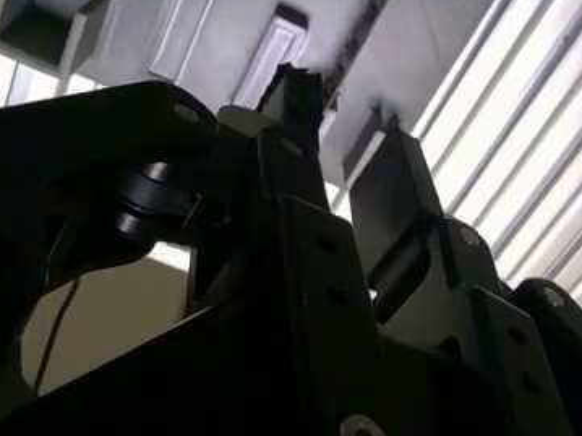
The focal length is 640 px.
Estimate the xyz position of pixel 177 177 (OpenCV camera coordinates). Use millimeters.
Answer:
(-18, -6, 102)

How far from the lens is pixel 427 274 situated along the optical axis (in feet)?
0.374

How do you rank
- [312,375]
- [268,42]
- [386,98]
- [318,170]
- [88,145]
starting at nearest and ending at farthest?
[312,375] → [88,145] → [318,170] → [268,42] → [386,98]

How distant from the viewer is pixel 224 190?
10.7cm

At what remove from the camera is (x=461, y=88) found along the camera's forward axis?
1.043 ft

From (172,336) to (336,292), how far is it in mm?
21

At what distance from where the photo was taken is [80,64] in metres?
0.291

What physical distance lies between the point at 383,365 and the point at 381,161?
0.263 ft

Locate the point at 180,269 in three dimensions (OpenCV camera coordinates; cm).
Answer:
(-6.5, 3.0, 39.1)

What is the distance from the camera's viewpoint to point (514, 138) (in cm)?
33.3

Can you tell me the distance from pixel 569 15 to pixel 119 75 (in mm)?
221

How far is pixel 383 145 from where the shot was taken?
15.2 centimetres

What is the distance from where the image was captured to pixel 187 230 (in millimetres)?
107

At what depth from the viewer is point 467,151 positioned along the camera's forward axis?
1.111ft

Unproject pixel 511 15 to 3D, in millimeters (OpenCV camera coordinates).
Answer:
(106, -97, 296)

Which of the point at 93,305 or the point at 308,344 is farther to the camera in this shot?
the point at 93,305

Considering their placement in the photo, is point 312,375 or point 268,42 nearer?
point 312,375

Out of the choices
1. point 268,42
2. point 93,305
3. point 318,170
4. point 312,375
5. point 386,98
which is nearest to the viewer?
point 312,375

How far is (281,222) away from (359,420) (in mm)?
32

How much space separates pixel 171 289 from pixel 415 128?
0.582ft

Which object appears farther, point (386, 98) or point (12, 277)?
point (386, 98)

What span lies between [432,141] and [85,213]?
0.266m

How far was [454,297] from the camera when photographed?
0.101 metres
